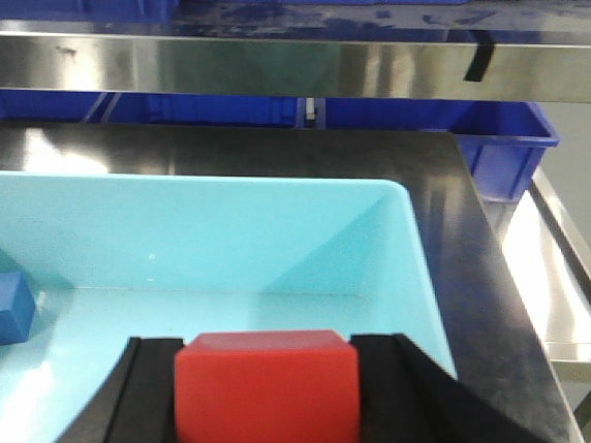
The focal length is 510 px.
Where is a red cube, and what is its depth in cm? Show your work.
Position in the image: (268, 400)
Opposite edges: (176, 414), (359, 412)
Span in pixels = √((359 − 176)² + (414 − 412)²) = 183 px
True span ≈ 3.2 cm
Distance from the camera = focal length × true span ÷ span in pixels = 510 × 3.2 ÷ 183 = 8.9 cm
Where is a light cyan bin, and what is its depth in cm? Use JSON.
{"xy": [123, 255], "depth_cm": 36.4}
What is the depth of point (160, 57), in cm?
51.2
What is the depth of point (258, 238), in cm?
35.1
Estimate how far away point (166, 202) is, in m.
0.335
